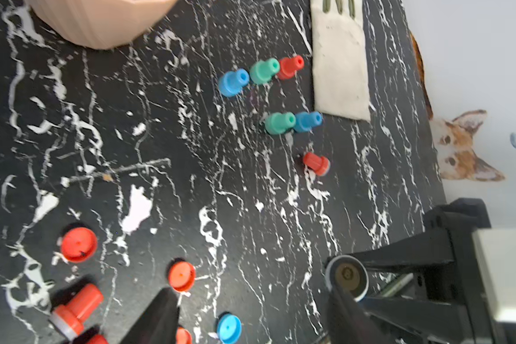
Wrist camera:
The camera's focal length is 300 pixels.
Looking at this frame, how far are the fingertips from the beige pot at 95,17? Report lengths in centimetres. About 20.3 cm.
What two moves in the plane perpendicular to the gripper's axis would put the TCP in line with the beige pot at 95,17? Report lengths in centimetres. Left: 11.2 cm, then up: 6.3 cm.
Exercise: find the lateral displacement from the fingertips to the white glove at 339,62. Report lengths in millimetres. Right: 139 mm.
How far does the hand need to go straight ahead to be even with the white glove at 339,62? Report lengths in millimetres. About 422 mm.
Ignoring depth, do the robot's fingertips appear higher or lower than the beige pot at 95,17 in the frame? Lower.
